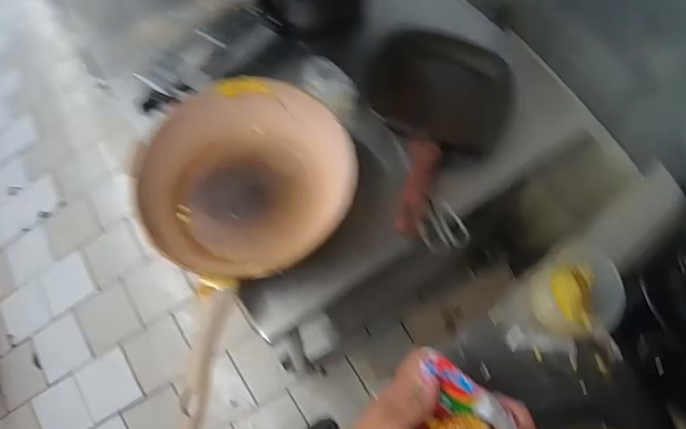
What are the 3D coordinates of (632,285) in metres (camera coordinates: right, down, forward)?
(0.401, 0.079, 0.586)

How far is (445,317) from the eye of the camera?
3.565ft

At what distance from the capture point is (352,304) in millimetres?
1350

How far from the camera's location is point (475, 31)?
2.972 ft

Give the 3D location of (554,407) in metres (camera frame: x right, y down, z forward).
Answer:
(0.298, 0.251, 0.592)

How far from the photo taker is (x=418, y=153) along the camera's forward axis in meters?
0.71

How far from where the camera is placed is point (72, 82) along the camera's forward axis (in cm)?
178.2

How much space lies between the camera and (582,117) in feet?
3.12

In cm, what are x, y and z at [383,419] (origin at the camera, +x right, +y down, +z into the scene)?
(3.8, 17.7, 40.0)

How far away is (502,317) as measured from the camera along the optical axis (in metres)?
0.66

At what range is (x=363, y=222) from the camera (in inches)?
27.49

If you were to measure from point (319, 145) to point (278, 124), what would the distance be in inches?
3.33

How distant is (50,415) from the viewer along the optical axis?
1.22m
